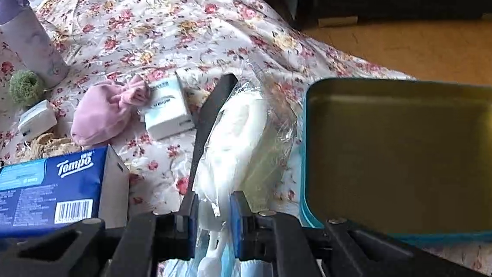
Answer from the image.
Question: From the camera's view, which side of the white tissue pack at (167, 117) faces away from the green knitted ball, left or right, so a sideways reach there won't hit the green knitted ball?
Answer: right

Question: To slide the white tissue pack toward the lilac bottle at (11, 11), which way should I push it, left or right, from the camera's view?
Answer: left

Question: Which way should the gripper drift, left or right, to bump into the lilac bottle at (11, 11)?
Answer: left

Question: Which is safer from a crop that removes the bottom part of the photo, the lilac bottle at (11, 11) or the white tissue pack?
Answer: the lilac bottle

